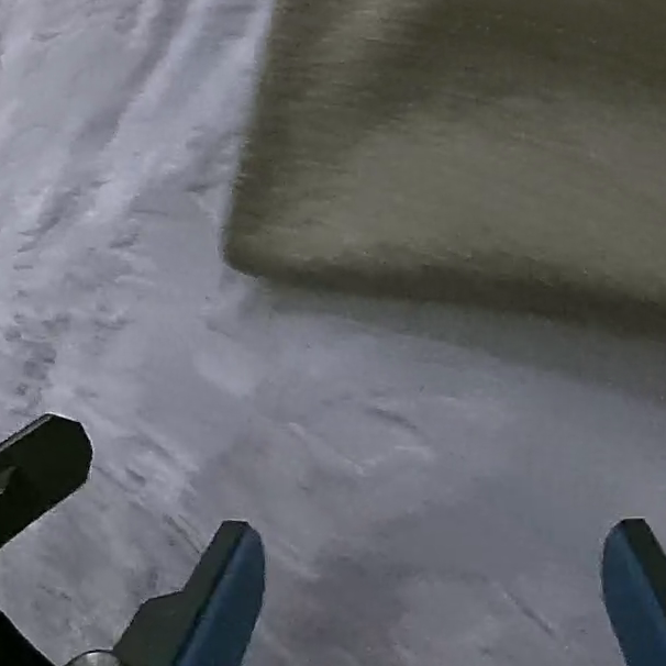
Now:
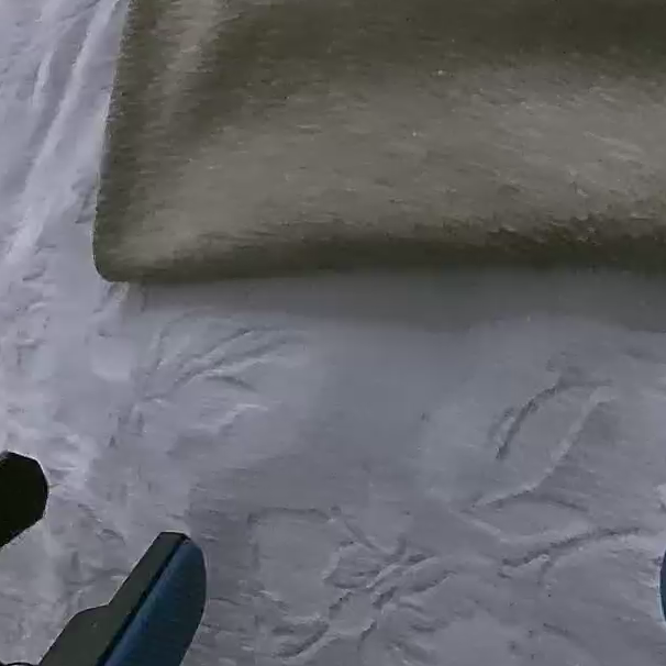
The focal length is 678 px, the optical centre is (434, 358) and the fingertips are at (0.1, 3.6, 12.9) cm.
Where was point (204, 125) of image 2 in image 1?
[385, 108]
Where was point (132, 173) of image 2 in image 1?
[280, 148]
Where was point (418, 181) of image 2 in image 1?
out of view
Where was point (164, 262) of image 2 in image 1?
[319, 265]
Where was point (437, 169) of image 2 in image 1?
out of view
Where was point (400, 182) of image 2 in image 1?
[645, 233]
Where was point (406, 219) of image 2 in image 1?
[652, 279]
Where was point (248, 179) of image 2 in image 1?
[441, 185]
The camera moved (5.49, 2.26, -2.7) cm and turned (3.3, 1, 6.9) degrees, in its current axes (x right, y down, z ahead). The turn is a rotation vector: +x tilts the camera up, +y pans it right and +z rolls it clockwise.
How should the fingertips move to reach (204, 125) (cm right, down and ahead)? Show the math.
Match in image 1: (385, 108)
Lens distortion: too large to triangulate
Depth ≈ 22.1 cm
Right of the camera ≈ -8.2 cm
Down from the camera ≈ -8.3 cm
From the fingertips = (right, down, depth) - fingertips = (-8.2, -8.3, 22.1) - (0.1, 3.6, 12.9) = (-8.3, -11.9, 9.2) cm
Between the fingers? no
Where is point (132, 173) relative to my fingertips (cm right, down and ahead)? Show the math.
Match in image 1: (280, 148)
Lens distortion: too large to triangulate
Depth ≈ 23.4 cm
Right of the camera ≈ -11.6 cm
Down from the camera ≈ -7.1 cm
From the fingertips = (right, down, depth) - fingertips = (-11.6, -7.1, 23.4) - (0.1, 3.6, 12.9) = (-11.7, -10.7, 10.5) cm
Between the fingers? no
